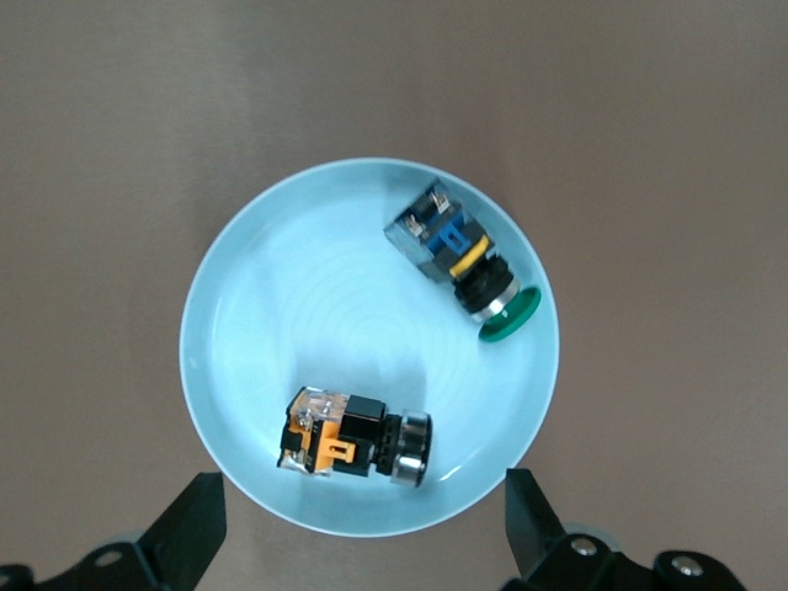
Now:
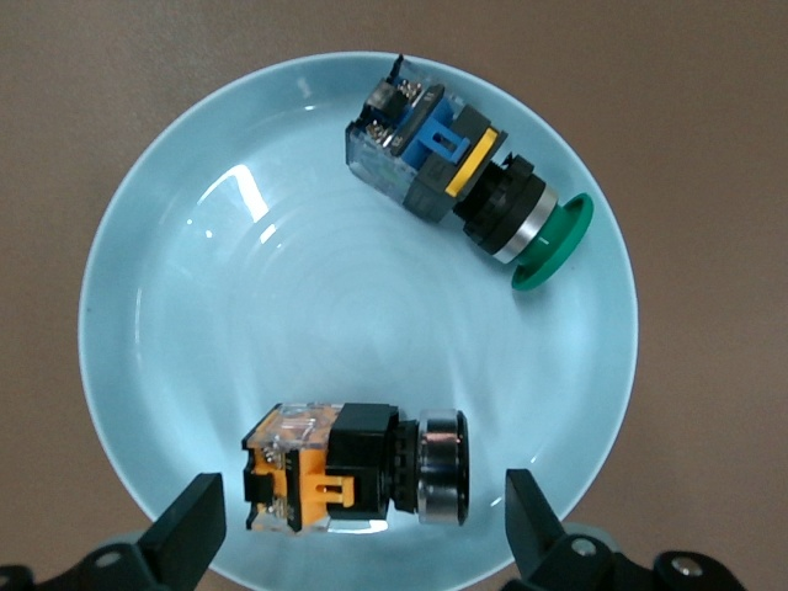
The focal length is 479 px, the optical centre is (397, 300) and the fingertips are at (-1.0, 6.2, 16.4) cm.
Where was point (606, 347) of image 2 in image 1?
[532, 389]
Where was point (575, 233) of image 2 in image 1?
[527, 312]
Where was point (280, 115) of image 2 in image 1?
[344, 188]
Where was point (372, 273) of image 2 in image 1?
[385, 309]
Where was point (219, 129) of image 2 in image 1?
[302, 192]
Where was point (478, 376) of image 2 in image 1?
[444, 391]
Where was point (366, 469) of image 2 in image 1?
[364, 440]
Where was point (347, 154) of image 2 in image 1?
[387, 227]
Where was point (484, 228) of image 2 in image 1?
[468, 297]
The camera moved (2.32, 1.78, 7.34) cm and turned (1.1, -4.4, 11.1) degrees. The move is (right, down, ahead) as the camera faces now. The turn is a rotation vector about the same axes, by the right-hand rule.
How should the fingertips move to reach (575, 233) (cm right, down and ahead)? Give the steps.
In image 1: (527, 312)
Lens distortion: small
Without the rotation = (527, 312) rotated by (-1.1, 4.4, -11.1) degrees = (568, 292)
Shift in y = 292 - 233 = 59 px
Pixels from centre = 292 - 300 = -8 px
Depth = (focal length * move down - pixels from centre * move ahead) / shift = (479 * 1.78 - (-8) * 7.34) / 59 = (852.62 - (-58.72)) / 59 = 911.34 / 59 = 15.4 cm
Right of the camera = (x - centre x) * depth / focal length = (575 - 397) * 15.4 / 479 = 5.7 cm
Down from the camera = (y - centre y) * depth / focal length = (233 - 300) * 15.4 / 479 = -2.2 cm
Offset = (right, down, depth) - fingertips = (5.7, -2.2, 15.4) - (-1.0, 6.2, 16.4) = (6.7, -8.4, -1.0) cm
Is that point where the fingertips would close? no
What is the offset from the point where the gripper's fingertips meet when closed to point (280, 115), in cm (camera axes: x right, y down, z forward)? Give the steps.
In image 1: (344, 188)
Lens distortion: small
Without the rotation = (344, 188) rotated by (-1.1, 4.4, -11.1) degrees = (361, 207)
Shift in y = 207 - 115 = 92 px
Pixels from centre = 207 - 300 = -93 px
Depth = (focal length * move down - pixels from centre * move ahead) / shift = (479 * 1.78 - (-93) * 7.34) / 92 = (852.62 - (-682.62)) / 92 = 1535.24 / 92 = 16.7 cm
Right of the camera = (x - centre x) * depth / focal length = (280 - 397) * 16.7 / 479 = -4.1 cm
Down from the camera = (y - centre y) * depth / focal length = (115 - 300) * 16.7 / 479 = -6.4 cm
Offset = (right, down, depth) - fingertips = (-4.1, -6.4, 16.7) - (-1.0, 6.2, 16.4) = (-3.1, -12.6, 0.3) cm
Is that point where the fingertips would close? no
